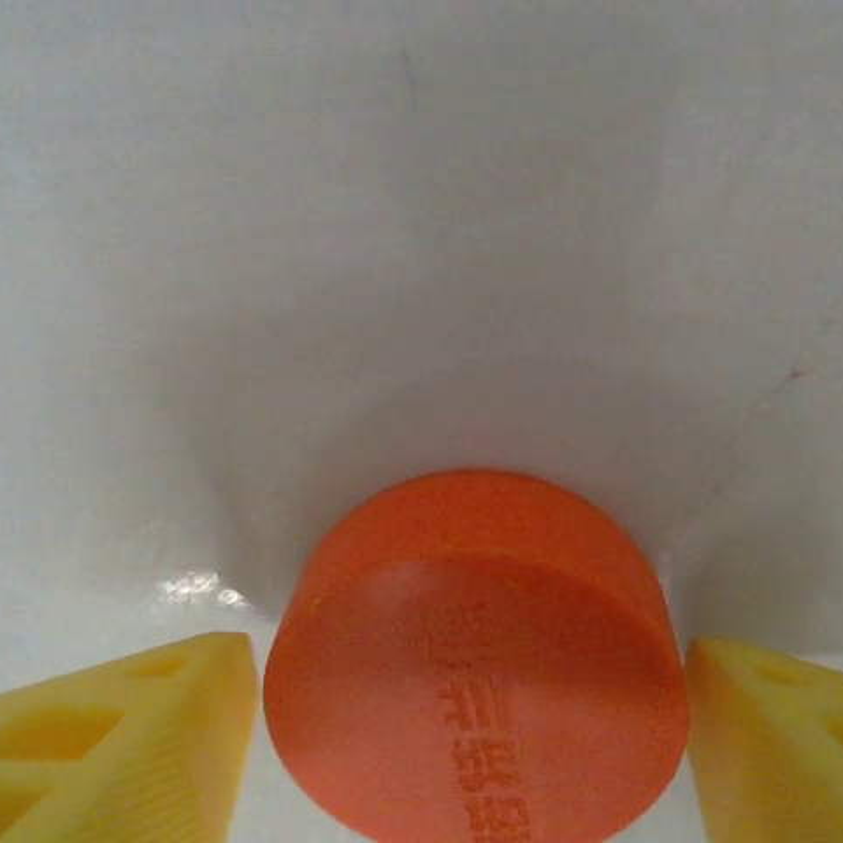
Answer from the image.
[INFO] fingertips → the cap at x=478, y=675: 0.018 m
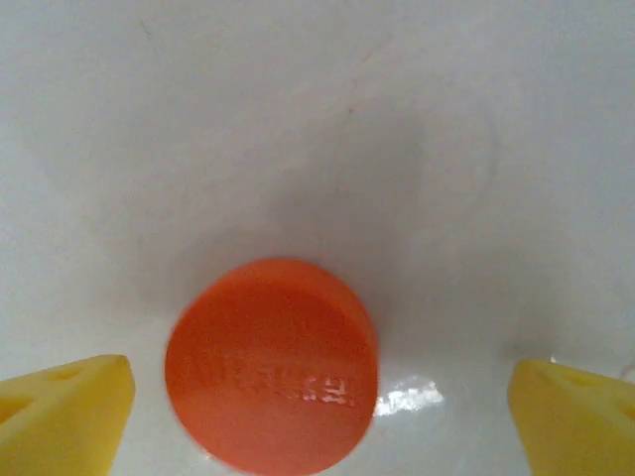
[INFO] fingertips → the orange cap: 0.013 m
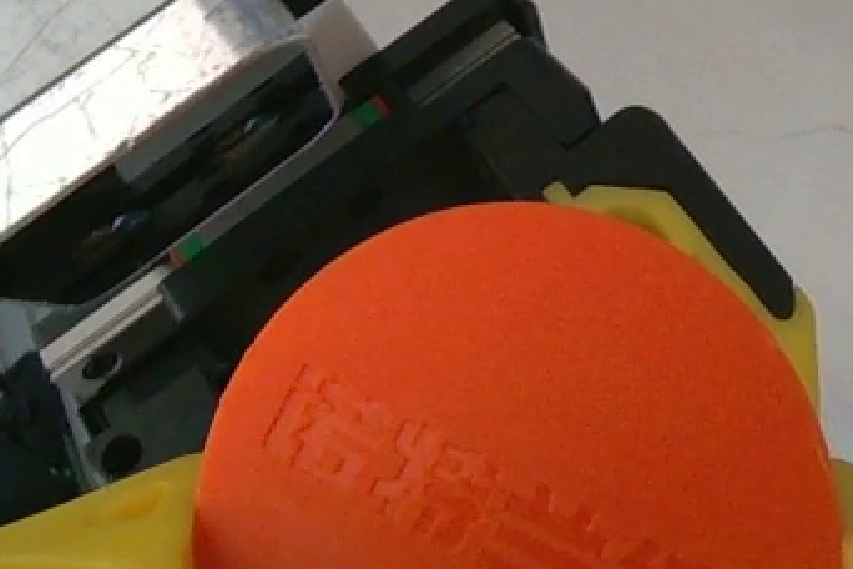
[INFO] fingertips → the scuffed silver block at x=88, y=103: 0.056 m
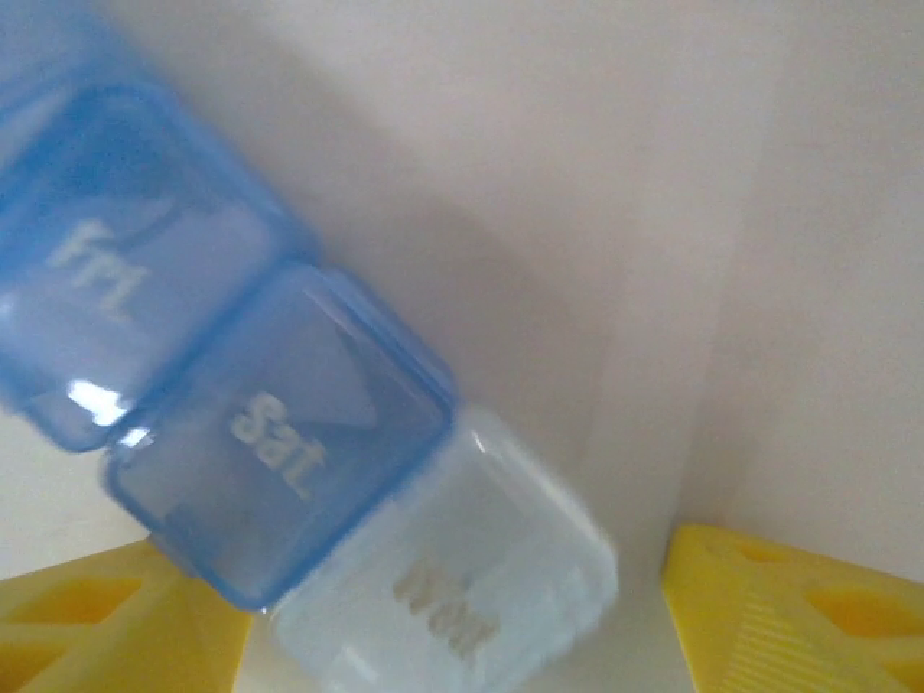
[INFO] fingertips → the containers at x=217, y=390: 0.050 m
